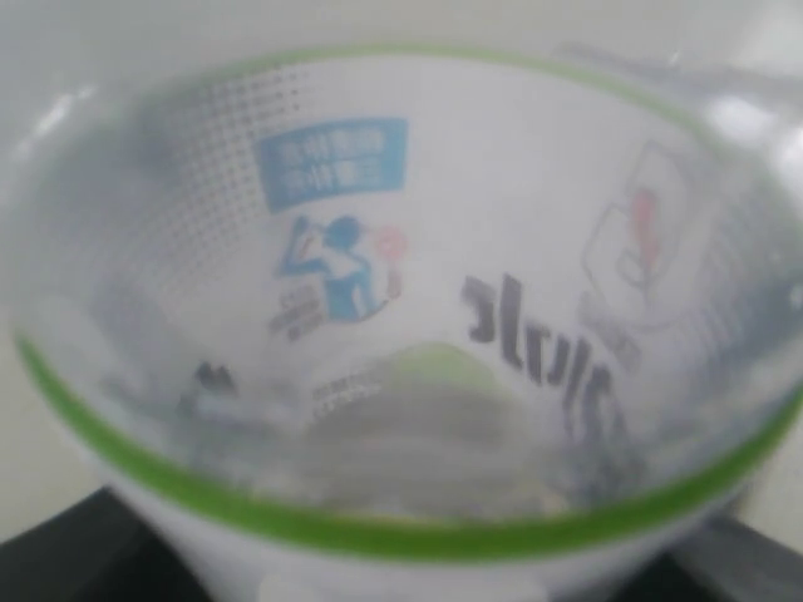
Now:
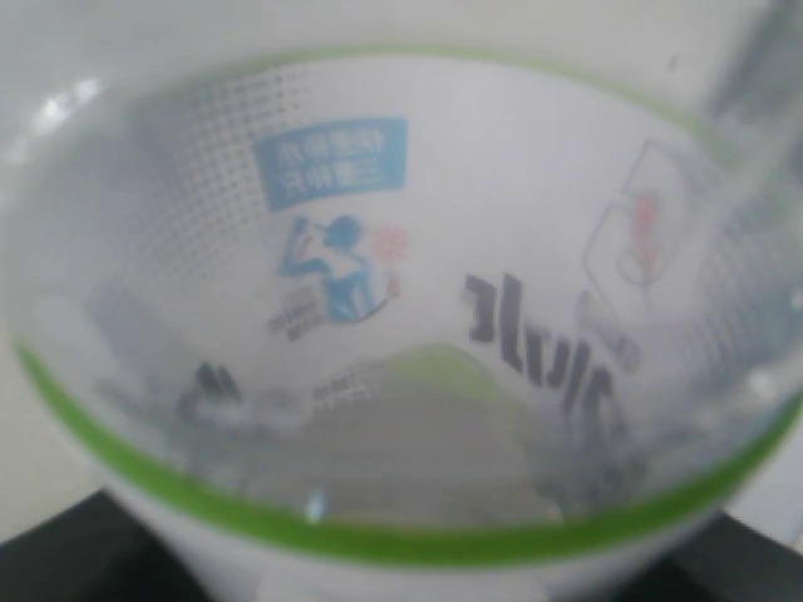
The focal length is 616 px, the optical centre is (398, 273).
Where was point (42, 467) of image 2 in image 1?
[33, 491]
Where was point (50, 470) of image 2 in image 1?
[42, 493]
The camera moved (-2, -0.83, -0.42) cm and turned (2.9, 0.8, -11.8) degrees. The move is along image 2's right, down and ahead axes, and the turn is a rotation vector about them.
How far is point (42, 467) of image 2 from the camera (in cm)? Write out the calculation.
In image 1: (33, 491)
Lens distortion: small
Corrected for the turn = (33, 491) rotated by (-2.9, -0.8, 11.8) degrees = (-26, 446)
Disparity in x = -26 - 42 = -68 px
Pixels from centre = -26 - 398 = -424 px
Depth = (focal length * move right - pixels from centre * move ahead) / disparity = (616 * (-2) - (-424) * (-0.42)) / (-68) = (-1232 - 178.08) / (-68) = -1410.08 / (-68) = 20.7 cm
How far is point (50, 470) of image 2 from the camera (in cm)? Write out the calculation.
In image 1: (42, 493)
Lens distortion: small
Corrected for the turn = (42, 493) rotated by (-2.9, -0.8, 11.8) degrees = (-17, 450)
Disparity in x = -17 - 50 = -67 px
Pixels from centre = -17 - 398 = -415 px
Depth = (focal length * move right - pixels from centre * move ahead) / disparity = (616 * (-2) - (-415) * (-0.42)) / (-67) = (-1232 - 174.3) / (-67) = -1406.3 / (-67) = 21.0 cm
